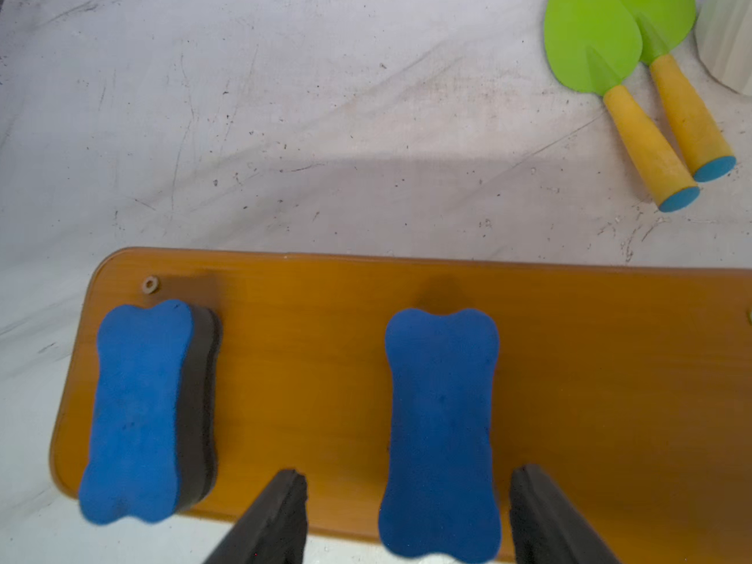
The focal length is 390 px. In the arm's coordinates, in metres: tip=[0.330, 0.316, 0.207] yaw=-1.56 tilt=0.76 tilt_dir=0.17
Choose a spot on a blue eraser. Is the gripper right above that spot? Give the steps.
Blue eraser: at (439, 513)
Where the gripper would land: (419, 469)
Error right in the picture ~ 0.007 m
Error up in the picture ~ -0.011 m
Picture right, in the arm's axes = (cos(yaw), sin(yaw)) = (cos(-1.56), sin(-1.56)) = (0.011, -1.000)
Picture up, in the arm's axes = (-sin(yaw), cos(yaw)) = (1.000, 0.011)
Move = error right * picture right + error up * picture up = 0.007 * (0.011, -1.000) + (-0.011) * (1.000, 0.011) = (-0.011, -0.007) m
Goal = tip + move = (0.330, 0.316) + (-0.011, -0.007) = (0.319, 0.309) m
Distance to move = sqrt((-0.011)**2 + (-0.007)**2) = 0.013 m
Lined up (within 0.02 m)? 0.013 < 0.02, so yes
